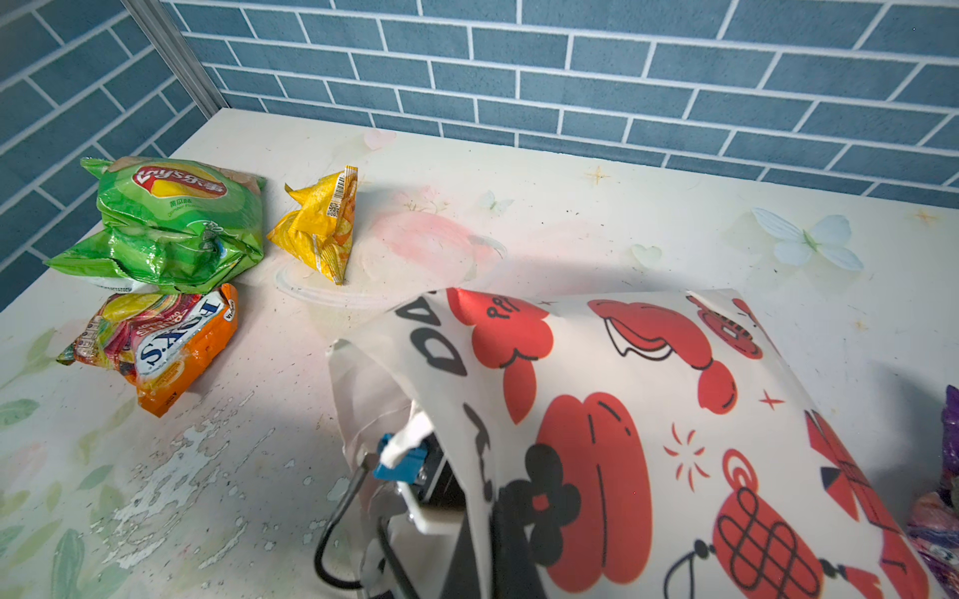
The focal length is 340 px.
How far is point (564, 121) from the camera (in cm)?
46.7
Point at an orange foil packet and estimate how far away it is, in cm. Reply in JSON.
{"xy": [155, 338], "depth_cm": 30.6}
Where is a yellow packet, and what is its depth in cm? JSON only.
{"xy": [314, 231], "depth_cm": 35.7}
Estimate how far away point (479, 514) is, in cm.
8.0
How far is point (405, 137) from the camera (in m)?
0.515
